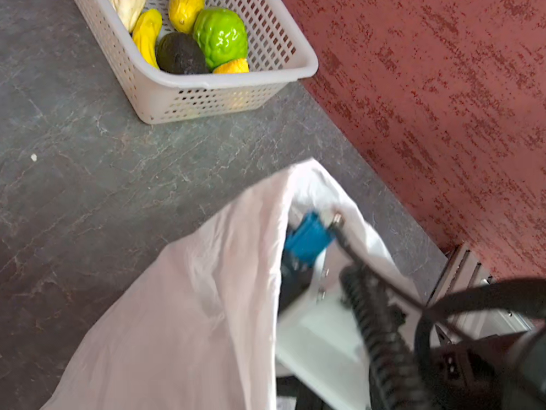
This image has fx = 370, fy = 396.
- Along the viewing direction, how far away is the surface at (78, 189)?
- Looks like 380 mm.
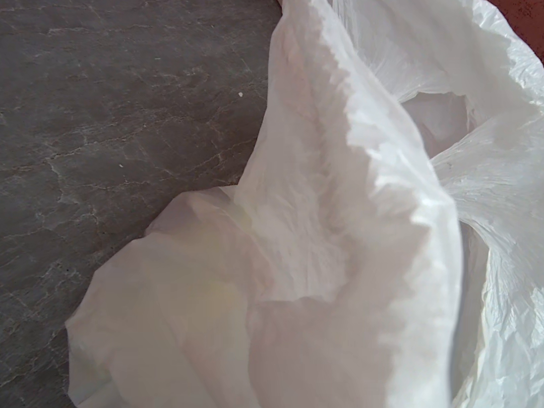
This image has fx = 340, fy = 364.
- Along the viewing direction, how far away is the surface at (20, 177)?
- Looks like 309 mm.
